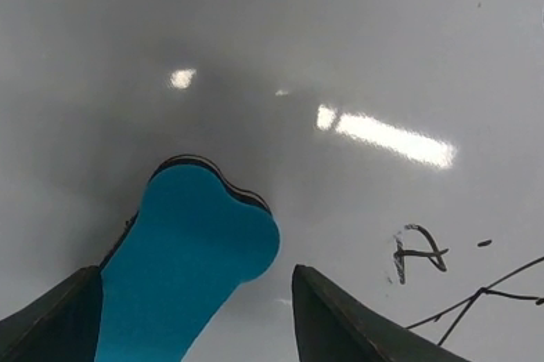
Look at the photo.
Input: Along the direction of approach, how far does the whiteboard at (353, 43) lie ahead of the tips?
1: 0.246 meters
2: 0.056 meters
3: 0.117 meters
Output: 2
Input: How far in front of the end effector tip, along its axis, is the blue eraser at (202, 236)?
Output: 0.008 meters
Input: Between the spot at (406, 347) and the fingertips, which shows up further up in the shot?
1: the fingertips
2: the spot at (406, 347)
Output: 1
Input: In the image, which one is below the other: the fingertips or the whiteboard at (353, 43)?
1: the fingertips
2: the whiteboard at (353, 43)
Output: 1
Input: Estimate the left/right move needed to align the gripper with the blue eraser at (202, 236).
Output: Right: 0.002 meters
